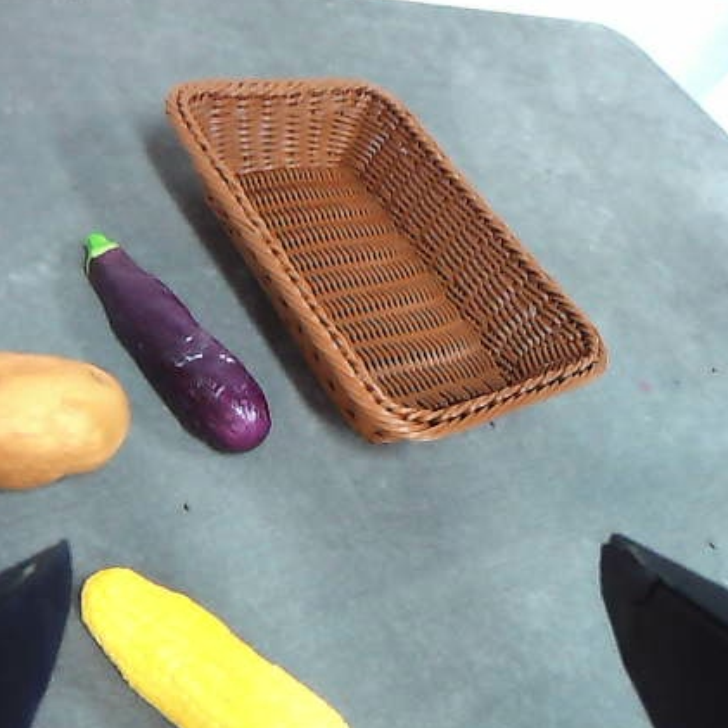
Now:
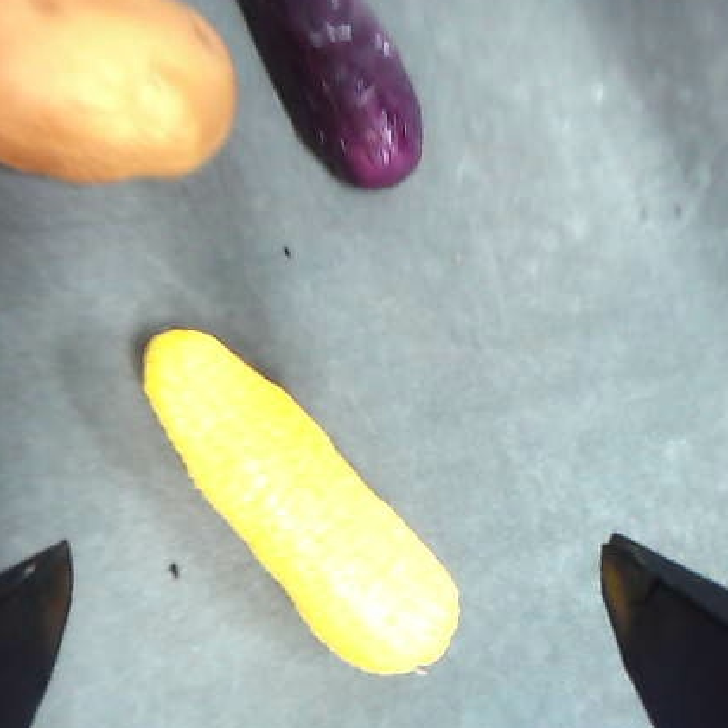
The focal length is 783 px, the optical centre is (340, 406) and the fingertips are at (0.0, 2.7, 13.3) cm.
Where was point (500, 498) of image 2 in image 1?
[392, 663]
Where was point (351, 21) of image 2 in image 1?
[202, 350]
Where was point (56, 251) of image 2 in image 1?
[12, 539]
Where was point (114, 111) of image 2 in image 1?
[41, 433]
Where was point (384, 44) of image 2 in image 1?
[228, 359]
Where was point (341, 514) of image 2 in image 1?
[239, 675]
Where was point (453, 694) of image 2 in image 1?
out of view
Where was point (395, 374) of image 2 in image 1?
[285, 580]
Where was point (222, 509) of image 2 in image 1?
[151, 698]
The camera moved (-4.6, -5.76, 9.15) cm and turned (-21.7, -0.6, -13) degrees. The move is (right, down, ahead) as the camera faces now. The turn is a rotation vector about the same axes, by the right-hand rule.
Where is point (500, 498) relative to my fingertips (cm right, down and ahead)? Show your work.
Same point in image 1: (392, 663)
Lens distortion: small
Without the rotation = (392, 663) rotated by (21.7, 0.6, 13) degrees = (374, 366)
Parallax in y = 366 - 498 = -132 px
Pixels from centre = 366 - 406 = -40 px
Depth = (focal length * move down - pixels from centre * move ahead) / parallax = (783 * (-5.76) - (-40) * 9.15) / (-132) = (-4510.08 - (-366)) / (-132) = -4144.08 / (-132) = 31.4 cm
Right of the camera = (x - centre x) * depth / focal length = (500 - 340) * 31.4 / 783 = 6.4 cm
Down from the camera = (y - centre y) * depth / focal length = (498 - 406) * 31.4 / 783 = 3.7 cm
Offset = (right, down, depth) - fingertips = (6.4, 3.7, 31.4) - (0.0, 2.7, 13.3) = (6.4, 1.0, 18.1) cm
Between the fingers? no
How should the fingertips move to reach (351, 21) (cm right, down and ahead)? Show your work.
Same point in image 1: (202, 350)
Lens distortion: small
Without the rotation = (202, 350) rotated by (21.7, 0.6, 13) degrees = (249, -3)
Parallax in x = 249 - 351 = -102 px
Pixels from centre = 249 - 340 = -91 px
Depth = (focal length * move right - pixels from centre * move ahead) / parallax = (783 * (-4.6) - (-91) * 9.15) / (-102) = (-3601.8 - (-832.65)) / (-102) = -2769.15 / (-102) = 27.1 cm
Right of the camera = (x - centre x) * depth / focal length = (351 - 340) * 27.1 / 783 = 0.4 cm
Down from the camera = (y - centre y) * depth / focal length = (21 - 406) * 27.1 / 783 = -13.3 cm
Offset = (right, down, depth) - fingertips = (0.4, -13.3, 27.1) - (0.0, 2.7, 13.3) = (0.4, -16.0, 13.8) cm
Between the fingers? no
